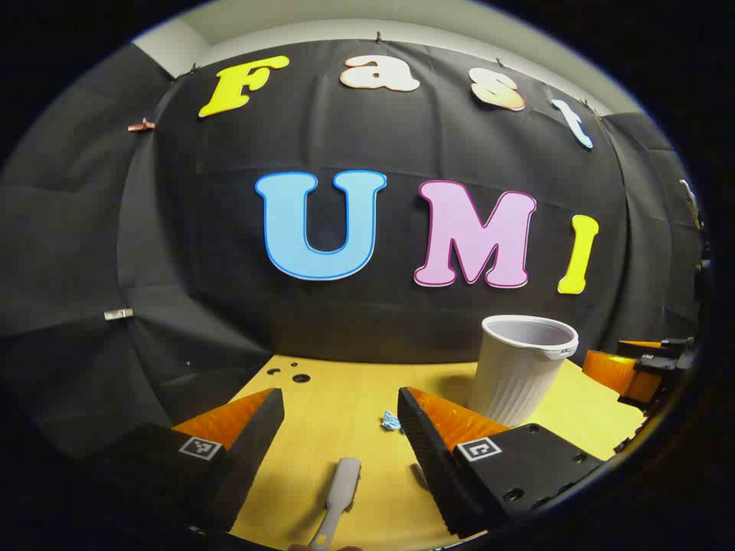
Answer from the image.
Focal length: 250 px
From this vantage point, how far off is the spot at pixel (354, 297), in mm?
about 647 millimeters

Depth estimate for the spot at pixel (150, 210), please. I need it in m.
about 0.477 meters

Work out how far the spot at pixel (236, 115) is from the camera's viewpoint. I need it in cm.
about 49.5 centimeters

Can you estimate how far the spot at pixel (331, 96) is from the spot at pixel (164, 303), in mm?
about 812 millimeters

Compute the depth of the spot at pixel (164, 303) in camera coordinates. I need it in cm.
about 50.5 centimeters

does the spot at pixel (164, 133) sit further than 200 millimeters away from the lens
yep

